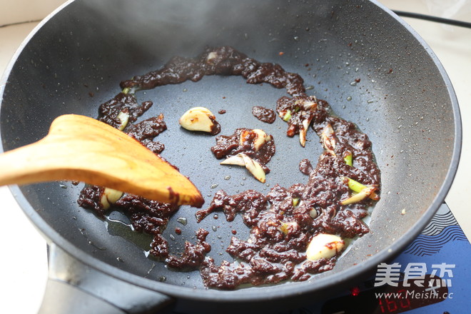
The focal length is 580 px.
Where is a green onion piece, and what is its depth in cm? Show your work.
Location: (360, 188)
Opposite edges: (345, 177), (379, 198)
Apparent size = sqrt((379 - 345)^2 + (198 - 177)^2) = 40 px
Physical size: about 2.8 cm
Depth = focal length * physical size / apparent size = 580 * 2.8 / 40 = 40.6 cm
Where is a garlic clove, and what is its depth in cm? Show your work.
Location: (324, 246)
Opposite edges: (306, 252), (343, 240)
Apparent size = sqrt((343 - 306)^2 + (252 - 240)^2) = 39 px
Physical size: about 2.5 cm
Depth = focal length * physical size / apparent size = 580 * 2.5 / 39 = 37.2 cm
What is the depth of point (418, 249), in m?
0.38
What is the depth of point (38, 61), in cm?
40.9
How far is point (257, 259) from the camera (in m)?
0.38
